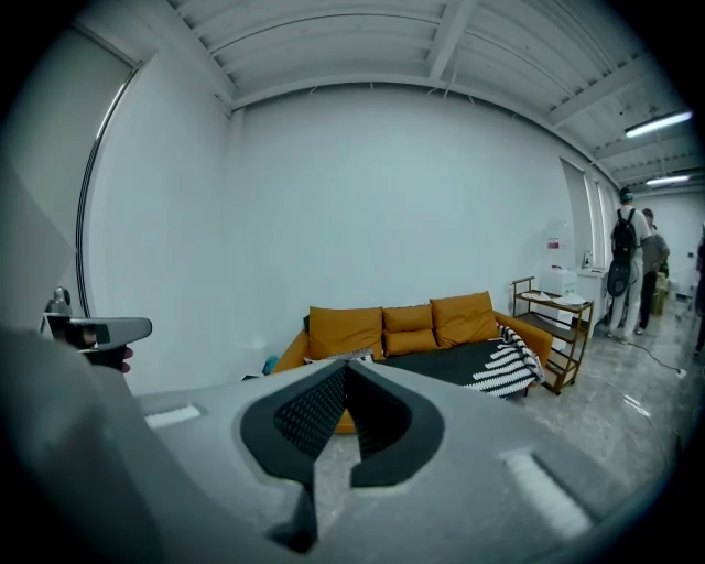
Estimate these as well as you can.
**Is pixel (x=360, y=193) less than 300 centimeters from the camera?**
yes

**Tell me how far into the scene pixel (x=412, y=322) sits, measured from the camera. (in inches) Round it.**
43 inches

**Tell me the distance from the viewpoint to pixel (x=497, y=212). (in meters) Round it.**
1.14 meters

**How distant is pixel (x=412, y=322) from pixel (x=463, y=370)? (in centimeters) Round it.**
44 centimeters

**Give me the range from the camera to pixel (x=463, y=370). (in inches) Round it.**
31 inches

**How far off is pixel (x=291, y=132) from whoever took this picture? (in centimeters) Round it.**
112 centimeters

